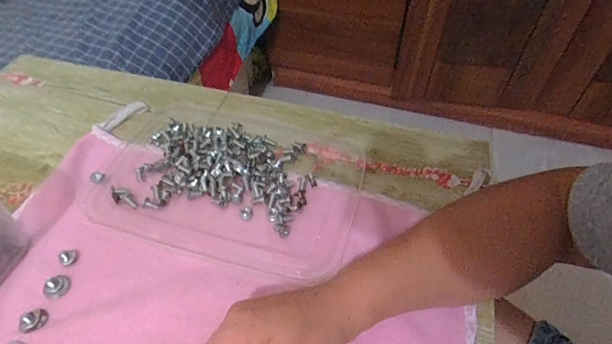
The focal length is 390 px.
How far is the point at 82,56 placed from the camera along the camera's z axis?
0.67 m

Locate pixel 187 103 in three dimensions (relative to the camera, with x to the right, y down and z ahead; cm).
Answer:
(-13.3, -7.6, 43.4)

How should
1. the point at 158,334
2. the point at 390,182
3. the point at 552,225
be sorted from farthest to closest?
the point at 390,182 > the point at 552,225 > the point at 158,334

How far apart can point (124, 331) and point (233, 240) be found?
0.331 feet

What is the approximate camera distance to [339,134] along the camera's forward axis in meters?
0.40

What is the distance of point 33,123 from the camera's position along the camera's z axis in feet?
1.40

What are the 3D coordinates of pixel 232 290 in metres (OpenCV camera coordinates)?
(-0.056, 0.091, 0.296)

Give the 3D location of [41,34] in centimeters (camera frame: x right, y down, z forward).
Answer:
(-48.9, -25.4, 71.5)

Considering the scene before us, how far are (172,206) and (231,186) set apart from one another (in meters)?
0.05

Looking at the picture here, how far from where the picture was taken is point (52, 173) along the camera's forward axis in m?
0.36

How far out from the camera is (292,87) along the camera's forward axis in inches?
74.72

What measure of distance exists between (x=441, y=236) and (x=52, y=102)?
0.45 m

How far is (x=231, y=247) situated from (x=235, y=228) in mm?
18

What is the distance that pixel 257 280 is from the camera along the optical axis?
0.988 ft

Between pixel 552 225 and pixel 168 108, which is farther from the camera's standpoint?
pixel 168 108

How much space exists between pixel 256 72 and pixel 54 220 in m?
1.68

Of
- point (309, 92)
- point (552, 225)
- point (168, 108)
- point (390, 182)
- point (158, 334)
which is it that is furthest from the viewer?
point (309, 92)

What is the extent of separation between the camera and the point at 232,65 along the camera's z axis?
3.511 ft

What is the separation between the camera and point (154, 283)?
0.973ft

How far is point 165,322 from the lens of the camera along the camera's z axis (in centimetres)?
28.0

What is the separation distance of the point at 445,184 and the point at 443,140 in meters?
0.06

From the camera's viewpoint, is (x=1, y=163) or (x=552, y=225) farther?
(x=1, y=163)

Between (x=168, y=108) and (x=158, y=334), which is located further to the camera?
(x=168, y=108)
